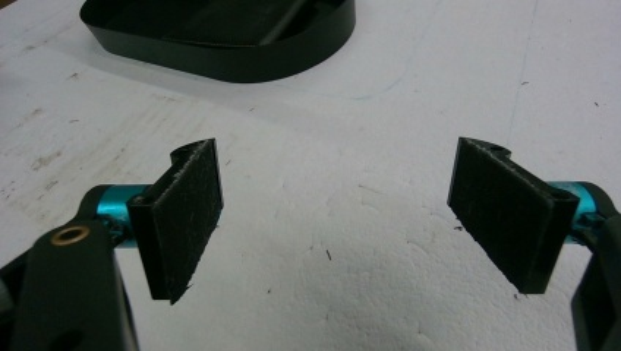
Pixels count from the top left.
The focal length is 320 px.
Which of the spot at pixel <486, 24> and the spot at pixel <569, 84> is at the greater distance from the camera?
the spot at pixel <486, 24>
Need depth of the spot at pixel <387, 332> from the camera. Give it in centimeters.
12.6 centimeters
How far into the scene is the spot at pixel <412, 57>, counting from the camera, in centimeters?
23.0 centimeters
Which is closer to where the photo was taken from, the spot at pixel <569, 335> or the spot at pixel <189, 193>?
the spot at pixel <189, 193>
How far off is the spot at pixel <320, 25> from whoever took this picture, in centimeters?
22.6 centimeters
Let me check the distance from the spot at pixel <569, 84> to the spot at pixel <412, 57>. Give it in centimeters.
9.6 centimeters
